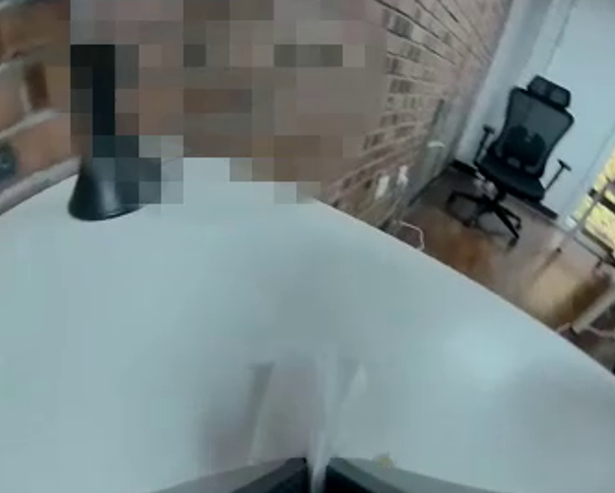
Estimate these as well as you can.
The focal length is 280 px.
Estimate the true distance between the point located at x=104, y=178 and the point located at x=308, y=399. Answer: 22.9 centimetres
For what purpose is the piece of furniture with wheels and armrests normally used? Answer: It is normally used for sitting, typically while working at a desk.
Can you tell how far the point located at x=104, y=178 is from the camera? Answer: 20.6 centimetres
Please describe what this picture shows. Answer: The picture shows a white tabletop beside a brick wall, with a dark object with a flared base at the upper left, a black office chair on a brown floor in the background, and part of the upper area pixelated.
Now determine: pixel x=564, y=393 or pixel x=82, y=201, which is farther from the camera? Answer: Pixel x=82, y=201
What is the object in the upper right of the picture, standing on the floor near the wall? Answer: It is a black office chair.
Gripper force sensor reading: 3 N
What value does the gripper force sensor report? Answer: The sensor reports 3 N.
